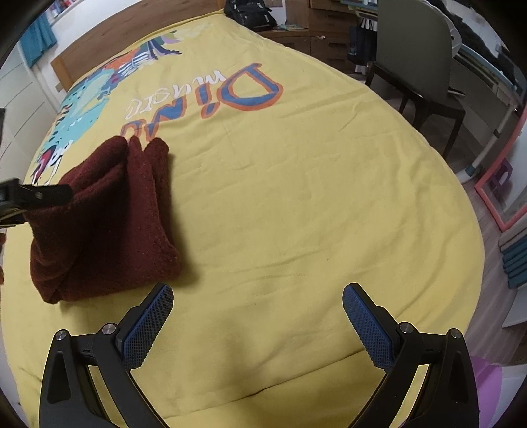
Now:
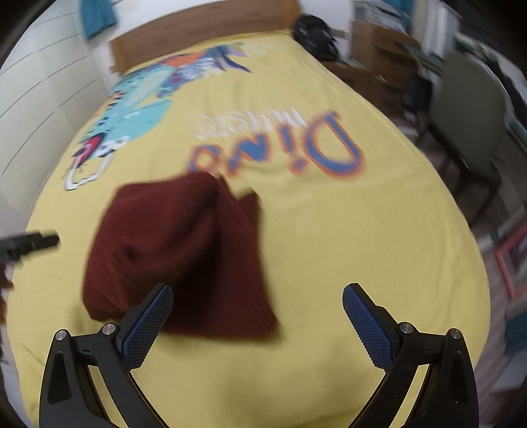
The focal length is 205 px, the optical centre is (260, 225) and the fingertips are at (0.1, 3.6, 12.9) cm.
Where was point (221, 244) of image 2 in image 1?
[129, 191]
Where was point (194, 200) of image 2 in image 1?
[102, 157]
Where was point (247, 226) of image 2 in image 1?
[148, 167]
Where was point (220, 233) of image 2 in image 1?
[127, 182]
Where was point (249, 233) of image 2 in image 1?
[149, 172]
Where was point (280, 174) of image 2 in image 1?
[192, 122]
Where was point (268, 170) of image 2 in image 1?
[181, 123]
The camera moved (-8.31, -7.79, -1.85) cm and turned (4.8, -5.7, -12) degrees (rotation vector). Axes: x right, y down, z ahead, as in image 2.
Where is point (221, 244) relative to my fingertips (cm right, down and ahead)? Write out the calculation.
Match in image 1: (129, 191)
Lens distortion: too large to triangulate
Estimated depth ≈ 26.1 cm
Right of the camera = (x − centre x) × depth ÷ focal length = (221 − 260) × 26.1 ÷ 205 = -5.0 cm
Down from the camera = (y − centre y) × depth ÷ focal length = (244 − 225) × 26.1 ÷ 205 = 2.4 cm
From the fingertips = (right, down, depth) − fingertips = (-5.0, 2.4, 26.1) − (0.1, 3.6, 12.9) = (-5.1, -1.2, 13.2) cm
Between the fingers? no
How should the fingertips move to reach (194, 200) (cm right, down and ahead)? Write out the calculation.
Match in image 1: (102, 157)
Lens distortion: too large to triangulate
Estimated depth ≈ 24.6 cm
Right of the camera ≈ -8.2 cm
Down from the camera ≈ -3.1 cm
From the fingertips = (right, down, depth) − fingertips = (-8.2, -3.1, 24.6) − (0.1, 3.6, 12.9) = (-8.3, -6.7, 11.7) cm
Between the fingers? no
